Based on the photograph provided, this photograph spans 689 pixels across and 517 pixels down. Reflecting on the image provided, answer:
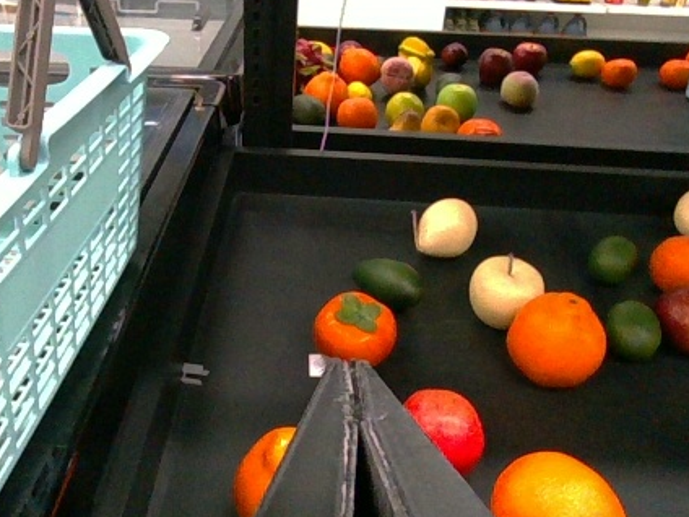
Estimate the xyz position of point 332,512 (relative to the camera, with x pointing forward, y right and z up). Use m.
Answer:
(0.070, -0.001, -0.027)

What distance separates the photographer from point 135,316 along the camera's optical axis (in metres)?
0.532

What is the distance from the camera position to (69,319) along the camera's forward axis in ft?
1.371

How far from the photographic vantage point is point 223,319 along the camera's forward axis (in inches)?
30.08

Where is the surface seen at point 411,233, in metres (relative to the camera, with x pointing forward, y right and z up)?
(0.962, 0.097, 0.037)

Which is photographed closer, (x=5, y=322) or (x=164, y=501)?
(x=5, y=322)

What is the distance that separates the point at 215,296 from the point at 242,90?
36.2 centimetres

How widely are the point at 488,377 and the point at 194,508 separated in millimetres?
339

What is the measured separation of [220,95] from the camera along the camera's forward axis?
95.6 cm

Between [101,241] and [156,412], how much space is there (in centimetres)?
17.5

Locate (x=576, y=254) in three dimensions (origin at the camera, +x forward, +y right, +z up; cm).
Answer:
(94.6, 32.5, 0.6)

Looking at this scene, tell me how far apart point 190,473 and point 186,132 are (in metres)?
0.448

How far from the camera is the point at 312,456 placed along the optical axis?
79 mm

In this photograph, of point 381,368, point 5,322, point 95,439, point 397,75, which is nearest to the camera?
point 5,322

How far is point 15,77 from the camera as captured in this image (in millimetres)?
282

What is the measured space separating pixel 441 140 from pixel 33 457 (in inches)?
34.21

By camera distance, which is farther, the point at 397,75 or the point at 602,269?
the point at 397,75

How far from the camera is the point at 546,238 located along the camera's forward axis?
3.215ft

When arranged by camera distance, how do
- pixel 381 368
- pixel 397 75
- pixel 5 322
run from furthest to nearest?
pixel 397 75
pixel 381 368
pixel 5 322

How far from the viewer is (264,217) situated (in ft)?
3.183

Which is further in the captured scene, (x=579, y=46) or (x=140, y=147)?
(x=579, y=46)

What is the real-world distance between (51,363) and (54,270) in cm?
6.6

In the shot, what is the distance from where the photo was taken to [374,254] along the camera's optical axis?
90.3cm
